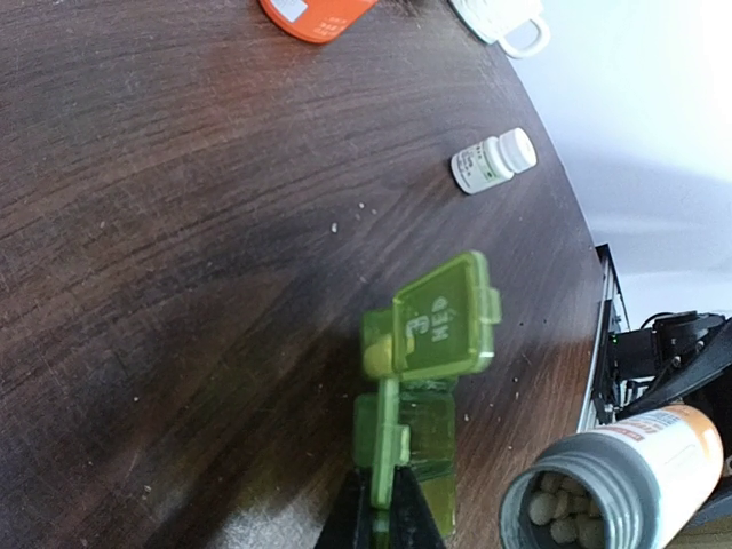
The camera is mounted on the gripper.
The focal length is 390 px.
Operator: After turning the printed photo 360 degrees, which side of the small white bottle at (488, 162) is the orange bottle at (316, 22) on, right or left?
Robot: Left.
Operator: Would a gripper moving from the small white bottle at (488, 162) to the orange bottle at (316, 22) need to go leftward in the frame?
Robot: Yes.
